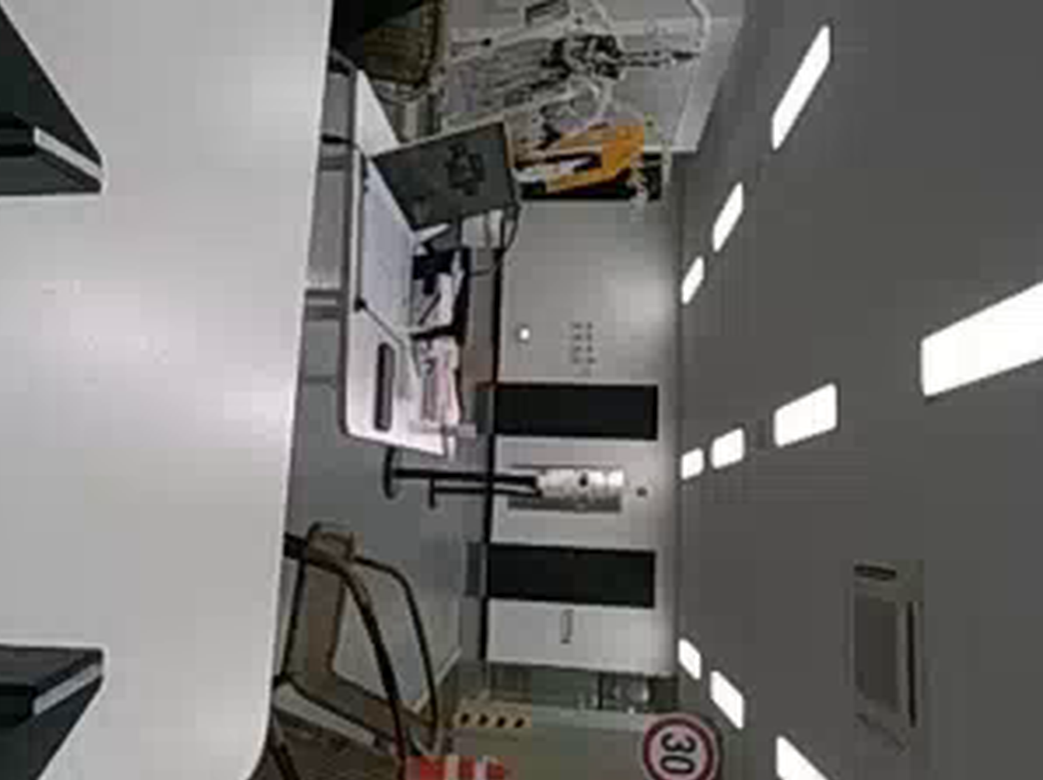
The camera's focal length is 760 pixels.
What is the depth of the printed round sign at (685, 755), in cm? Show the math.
Real size ≈ 44.8 cm
Opposite edges: (642, 755), (719, 755)
Size in pixels = 719 - 642 = 77 px
Depth = focal length * real size / size in pixels = 760 * 44.8 / 77 = 442.2 cm
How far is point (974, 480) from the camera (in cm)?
307.9
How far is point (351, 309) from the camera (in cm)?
119.0
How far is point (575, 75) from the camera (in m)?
4.068
